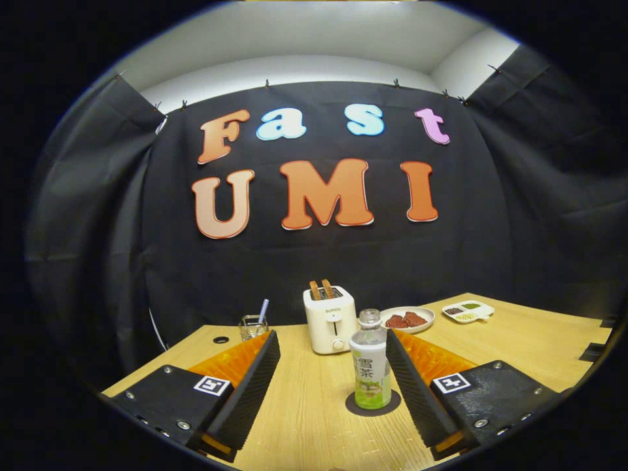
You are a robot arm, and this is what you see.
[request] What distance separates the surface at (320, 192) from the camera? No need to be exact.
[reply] 0.74 metres
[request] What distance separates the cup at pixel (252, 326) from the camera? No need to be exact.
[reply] 0.48 metres
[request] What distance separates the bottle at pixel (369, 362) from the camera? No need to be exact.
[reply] 0.19 metres
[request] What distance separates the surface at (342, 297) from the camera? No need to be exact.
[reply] 0.45 metres
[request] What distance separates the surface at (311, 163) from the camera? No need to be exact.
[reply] 0.77 metres
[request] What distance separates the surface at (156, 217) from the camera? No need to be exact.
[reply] 0.74 metres
